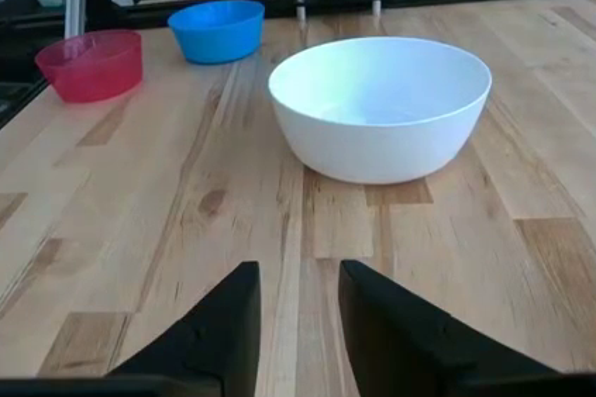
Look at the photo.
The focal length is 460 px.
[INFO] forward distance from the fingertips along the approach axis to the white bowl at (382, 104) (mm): 306
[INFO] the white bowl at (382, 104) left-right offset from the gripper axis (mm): right: 96
